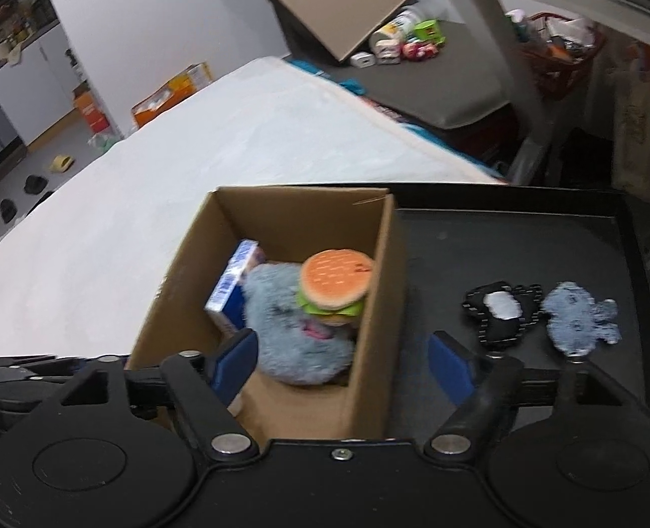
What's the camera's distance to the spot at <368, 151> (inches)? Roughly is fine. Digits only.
17
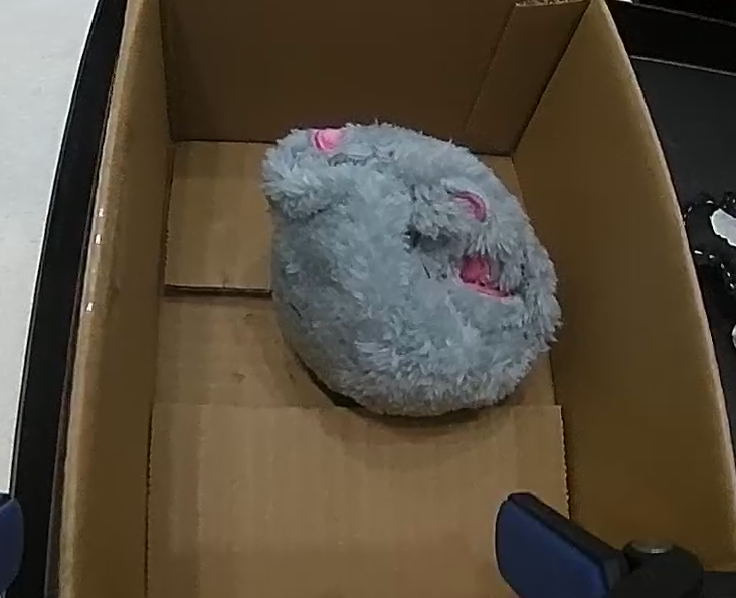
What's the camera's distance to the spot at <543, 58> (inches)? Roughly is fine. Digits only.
10
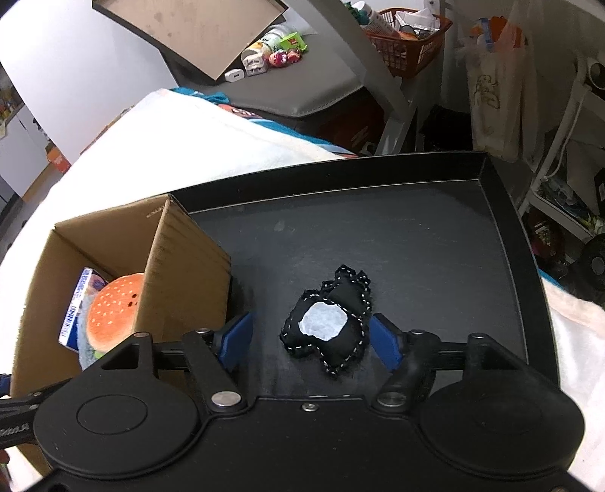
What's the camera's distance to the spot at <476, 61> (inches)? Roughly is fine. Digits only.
13
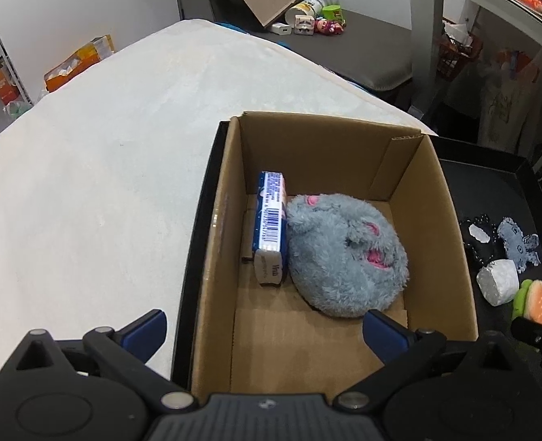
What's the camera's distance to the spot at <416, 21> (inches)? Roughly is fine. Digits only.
14
